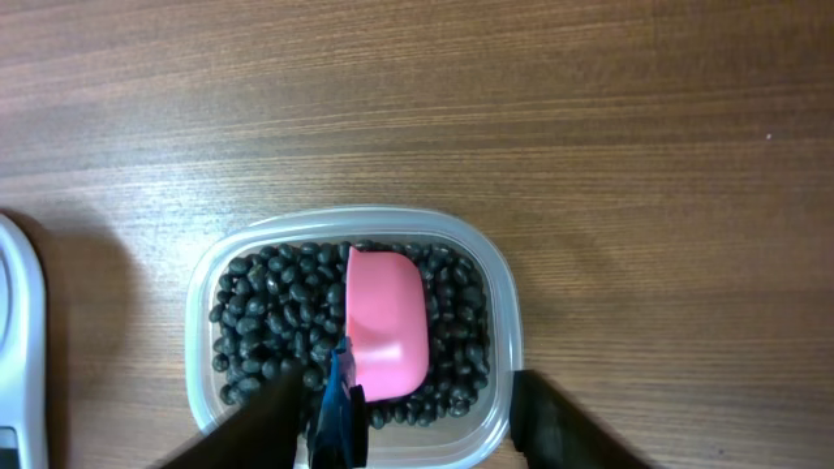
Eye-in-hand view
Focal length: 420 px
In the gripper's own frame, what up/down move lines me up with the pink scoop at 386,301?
35 mm down
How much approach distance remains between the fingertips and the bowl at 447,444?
about 60 mm
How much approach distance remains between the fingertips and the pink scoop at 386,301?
about 88 mm
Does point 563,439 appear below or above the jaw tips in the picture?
below
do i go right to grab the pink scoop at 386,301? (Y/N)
N
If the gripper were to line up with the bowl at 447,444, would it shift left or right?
right
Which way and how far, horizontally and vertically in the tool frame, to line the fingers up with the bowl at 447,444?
15 mm right; 93 mm down
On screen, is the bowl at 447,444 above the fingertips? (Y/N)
N
